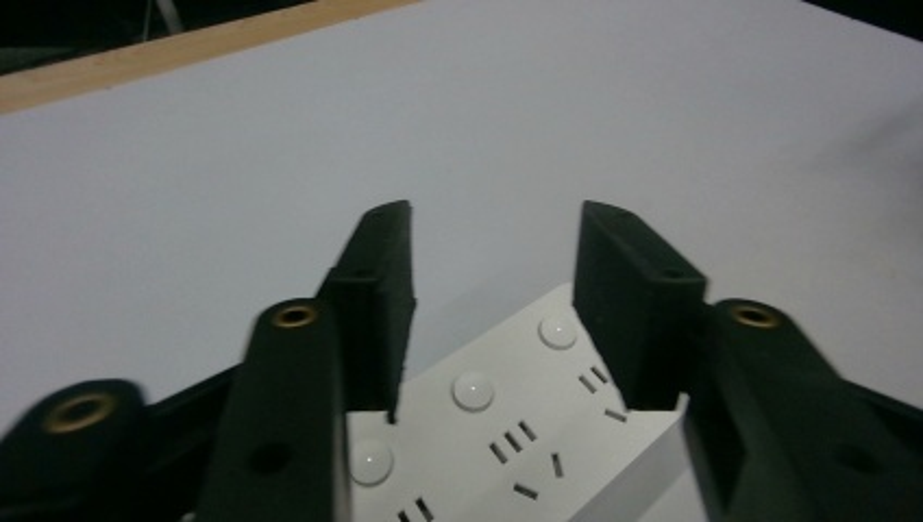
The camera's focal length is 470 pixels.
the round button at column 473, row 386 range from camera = 17 cm
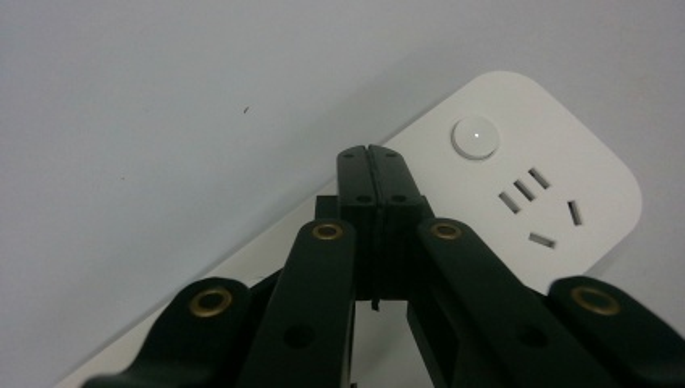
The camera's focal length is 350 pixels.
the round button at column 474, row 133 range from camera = 11 cm
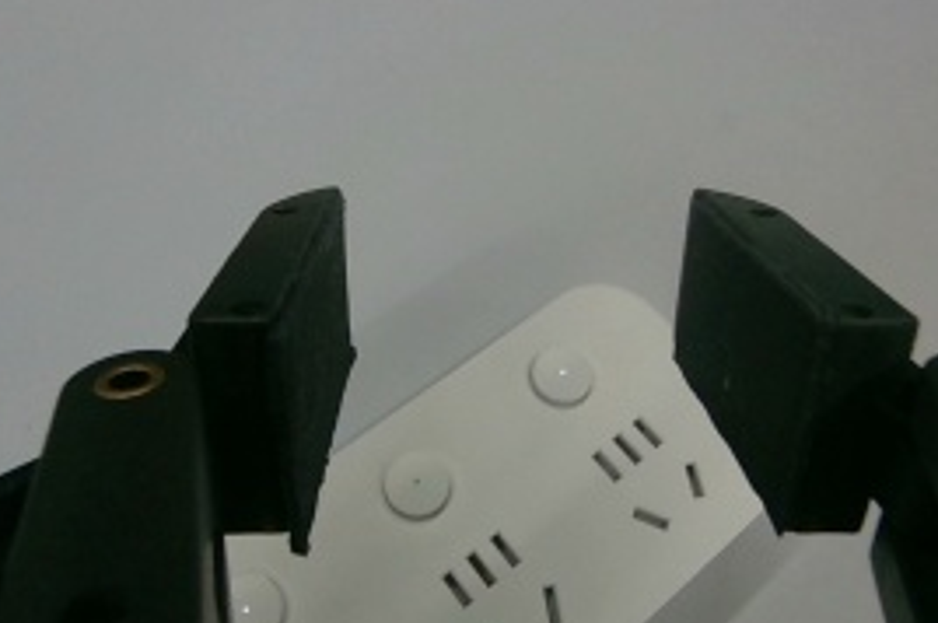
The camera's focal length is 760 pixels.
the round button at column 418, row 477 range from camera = 16 cm
